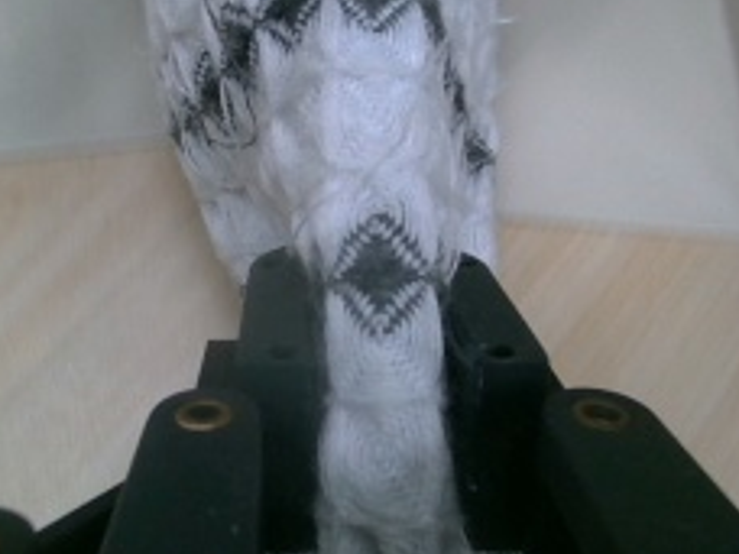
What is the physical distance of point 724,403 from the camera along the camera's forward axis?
0.148 metres

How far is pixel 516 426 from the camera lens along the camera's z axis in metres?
0.080

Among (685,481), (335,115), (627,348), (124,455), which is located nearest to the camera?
(685,481)

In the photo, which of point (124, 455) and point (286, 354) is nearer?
point (286, 354)

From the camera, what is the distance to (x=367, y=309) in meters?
0.083

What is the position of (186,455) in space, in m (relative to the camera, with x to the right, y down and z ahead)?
(-0.017, 0.017, 0.064)

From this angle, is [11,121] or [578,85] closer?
[11,121]

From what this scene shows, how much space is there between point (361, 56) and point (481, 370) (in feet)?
0.133

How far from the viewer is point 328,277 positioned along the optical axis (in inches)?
3.36

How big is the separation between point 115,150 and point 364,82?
3.01 inches

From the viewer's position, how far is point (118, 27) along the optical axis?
152 millimetres

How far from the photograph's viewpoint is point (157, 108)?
0.482ft

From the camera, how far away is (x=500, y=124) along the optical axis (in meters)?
0.163

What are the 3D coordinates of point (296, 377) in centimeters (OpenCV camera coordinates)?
(-0.8, 1.1, 7.7)

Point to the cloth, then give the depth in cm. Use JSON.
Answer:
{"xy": [328, 66], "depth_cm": 8.7}

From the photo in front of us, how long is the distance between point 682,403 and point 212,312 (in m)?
0.094

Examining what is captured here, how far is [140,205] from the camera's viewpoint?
0.456 feet

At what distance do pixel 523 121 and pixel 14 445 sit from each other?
126mm
